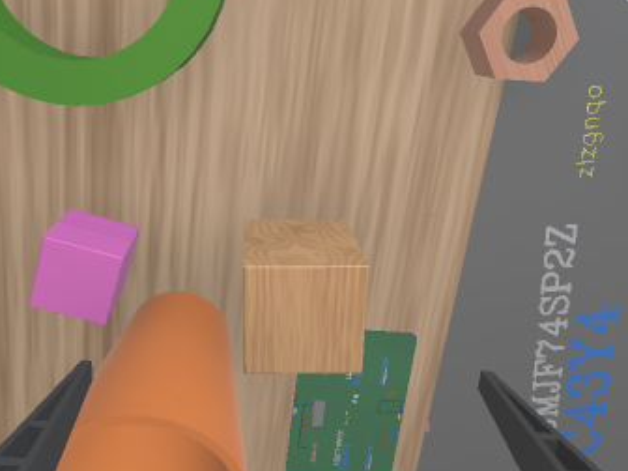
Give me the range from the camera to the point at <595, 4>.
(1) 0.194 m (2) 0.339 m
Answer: (1) 0.194 m
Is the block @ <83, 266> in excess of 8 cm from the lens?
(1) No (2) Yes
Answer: (2) Yes
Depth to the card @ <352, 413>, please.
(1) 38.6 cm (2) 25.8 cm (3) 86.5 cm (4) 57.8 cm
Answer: (2) 25.8 cm
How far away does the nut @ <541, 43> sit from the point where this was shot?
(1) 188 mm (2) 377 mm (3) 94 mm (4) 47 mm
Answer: (1) 188 mm
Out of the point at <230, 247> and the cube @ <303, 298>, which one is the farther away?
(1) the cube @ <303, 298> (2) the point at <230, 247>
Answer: (2) the point at <230, 247>
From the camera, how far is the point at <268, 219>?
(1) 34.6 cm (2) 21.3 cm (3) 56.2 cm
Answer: (2) 21.3 cm
